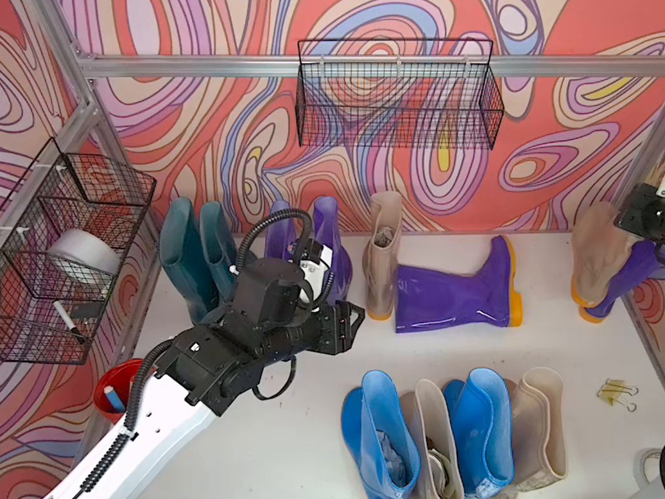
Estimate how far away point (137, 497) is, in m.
0.395
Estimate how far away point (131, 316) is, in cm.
111.2
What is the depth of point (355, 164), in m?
1.117
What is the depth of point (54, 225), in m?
0.804
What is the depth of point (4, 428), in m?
0.741
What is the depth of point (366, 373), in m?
0.680
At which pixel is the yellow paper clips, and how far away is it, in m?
(613, 392), 0.931 m
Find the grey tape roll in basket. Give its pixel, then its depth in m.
(85, 247), 0.749 m
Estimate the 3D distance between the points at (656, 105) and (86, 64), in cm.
114.7
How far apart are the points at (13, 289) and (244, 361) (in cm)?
48.0
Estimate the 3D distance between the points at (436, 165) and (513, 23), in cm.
33.3
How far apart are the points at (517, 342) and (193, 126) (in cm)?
84.6
